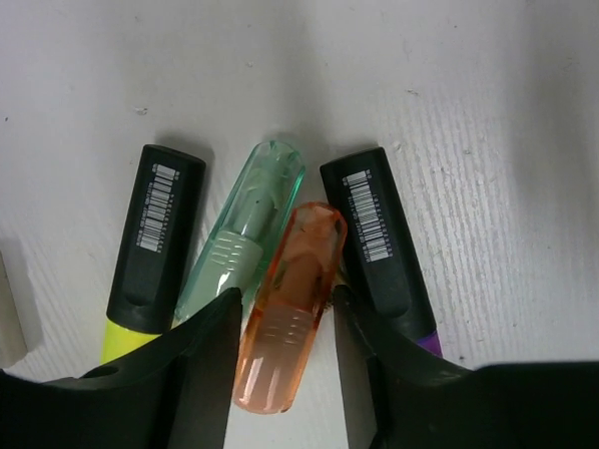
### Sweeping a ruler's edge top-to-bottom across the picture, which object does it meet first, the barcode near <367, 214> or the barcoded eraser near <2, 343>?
the barcode

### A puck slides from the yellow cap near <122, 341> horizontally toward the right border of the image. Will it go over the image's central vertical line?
yes

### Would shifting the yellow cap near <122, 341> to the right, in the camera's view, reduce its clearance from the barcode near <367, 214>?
yes

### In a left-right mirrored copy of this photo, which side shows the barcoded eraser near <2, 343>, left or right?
right

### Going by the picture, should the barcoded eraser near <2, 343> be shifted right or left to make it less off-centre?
right

